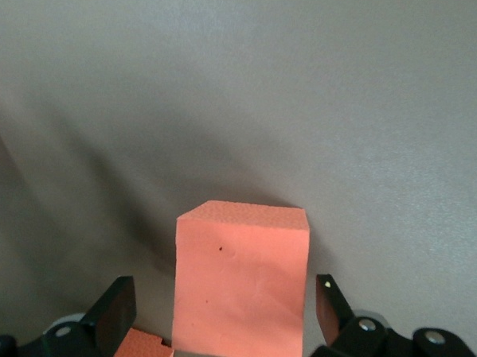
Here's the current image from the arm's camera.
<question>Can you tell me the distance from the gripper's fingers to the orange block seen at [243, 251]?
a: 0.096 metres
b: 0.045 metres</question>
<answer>b</answer>
